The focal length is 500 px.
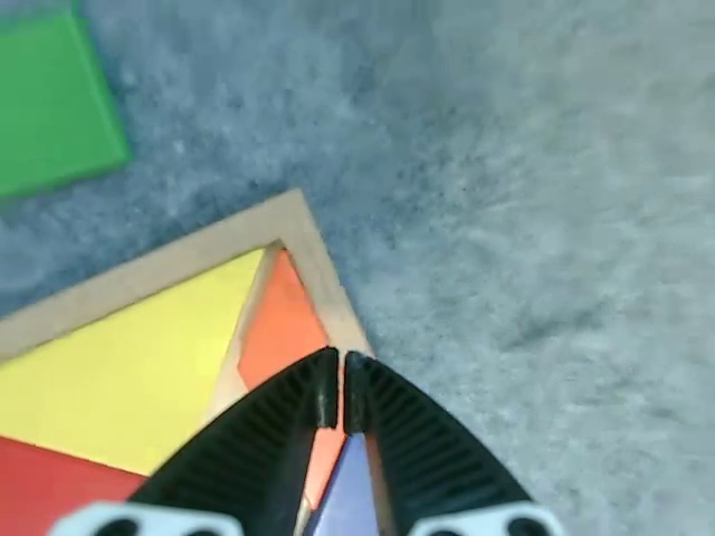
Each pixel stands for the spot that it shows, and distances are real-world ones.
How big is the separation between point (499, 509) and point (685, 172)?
0.133 m

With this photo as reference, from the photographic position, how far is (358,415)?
0.369 feet

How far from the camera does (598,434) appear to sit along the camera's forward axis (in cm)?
16.8

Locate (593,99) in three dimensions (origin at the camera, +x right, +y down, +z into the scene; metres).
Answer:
(0.067, -0.050, 0.151)

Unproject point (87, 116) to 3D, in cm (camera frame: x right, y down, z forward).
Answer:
(-6.8, -3.6, 12.1)

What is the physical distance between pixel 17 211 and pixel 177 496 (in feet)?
0.308

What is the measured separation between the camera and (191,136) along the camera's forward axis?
0.438 feet

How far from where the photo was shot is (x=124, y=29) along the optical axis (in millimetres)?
127

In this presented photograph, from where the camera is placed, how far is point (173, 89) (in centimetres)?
13.1

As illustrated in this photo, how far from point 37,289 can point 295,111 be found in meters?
0.083

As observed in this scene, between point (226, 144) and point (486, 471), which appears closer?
point (486, 471)

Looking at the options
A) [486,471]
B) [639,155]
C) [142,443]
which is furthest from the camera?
[639,155]

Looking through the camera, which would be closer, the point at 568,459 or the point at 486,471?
the point at 486,471

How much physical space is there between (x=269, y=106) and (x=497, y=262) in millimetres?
80

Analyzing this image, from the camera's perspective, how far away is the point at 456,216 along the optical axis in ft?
0.490

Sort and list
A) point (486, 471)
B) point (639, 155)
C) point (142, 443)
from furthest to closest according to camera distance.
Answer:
point (639, 155), point (142, 443), point (486, 471)

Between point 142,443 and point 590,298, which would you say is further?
point 590,298

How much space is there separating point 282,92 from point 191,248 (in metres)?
0.048

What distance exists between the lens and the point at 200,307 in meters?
0.133

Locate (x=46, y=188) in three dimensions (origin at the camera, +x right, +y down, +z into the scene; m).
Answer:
(-0.083, -0.021, 0.129)

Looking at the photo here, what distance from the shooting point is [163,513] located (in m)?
0.074

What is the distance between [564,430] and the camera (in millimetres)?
166

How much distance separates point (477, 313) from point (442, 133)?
0.180 feet
